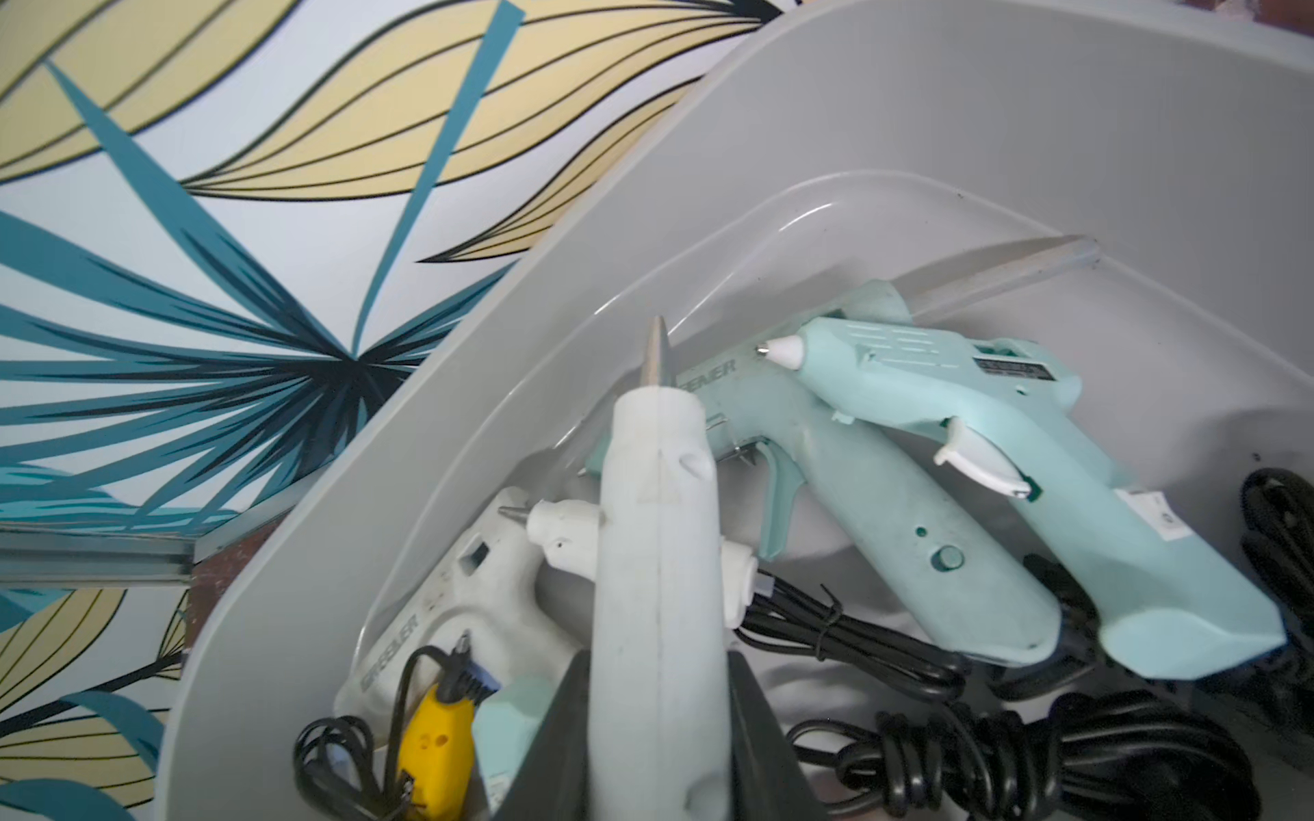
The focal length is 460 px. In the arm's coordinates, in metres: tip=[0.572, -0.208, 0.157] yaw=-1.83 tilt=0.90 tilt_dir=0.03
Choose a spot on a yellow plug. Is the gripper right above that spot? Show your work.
Yellow plug: pixel (433, 746)
Spot straight below the gripper: (747, 637)
Error right in the picture ≈ -0.142 m
Error up in the picture ≈ -0.044 m
Picture right, in the arm's axes = (cos(yaw), sin(yaw)) = (cos(-1.83), sin(-1.83)) = (-0.256, -0.967)
Picture up, in the arm's axes = (-sin(yaw), cos(yaw)) = (0.967, -0.256)
Move = error right × picture right + error up × picture up = -0.142 × (-0.256, -0.967) + (-0.044) × (0.967, -0.256) = (-0.006, 0.149) m
Target = tip + move = (0.572, -0.208) + (-0.006, 0.149) = (0.566, -0.059) m
Length of the move = √((-0.006)² + 0.149²) = 0.149 m
Lined up (within 0.02 m)? 0.149 ≥ 0.02, so no
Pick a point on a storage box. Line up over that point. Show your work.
Storage box: pixel (640, 214)
Spot straight below the gripper: (747, 637)
Error right in the picture ≈ -0.028 m
Error up in the picture ≈ 0.172 m
Picture right, in the arm's axes = (cos(yaw), sin(yaw)) = (cos(-1.83), sin(-1.83)) = (-0.256, -0.967)
Picture up, in the arm's axes = (-sin(yaw), cos(yaw)) = (0.967, -0.256)
Move = error right × picture right + error up × picture up = -0.028 × (-0.256, -0.967) + 0.172 × (0.967, -0.256) = (0.173, -0.017) m
Target = tip + move = (0.572, -0.208) + (0.173, -0.017) = (0.745, -0.225) m
Length of the move = √(0.173² + (-0.017)²) = 0.174 m
Already lined up (within 0.02 m)? 0.174 ≥ 0.02, so no
